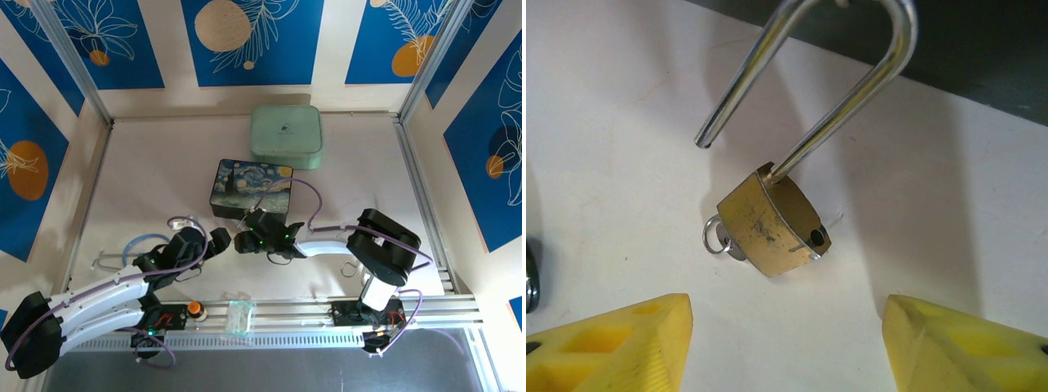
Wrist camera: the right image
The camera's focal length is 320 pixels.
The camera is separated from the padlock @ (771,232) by 9.0 centimetres.
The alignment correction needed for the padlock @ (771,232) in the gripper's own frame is 0.5 centimetres to the left and 2.3 centimetres up.
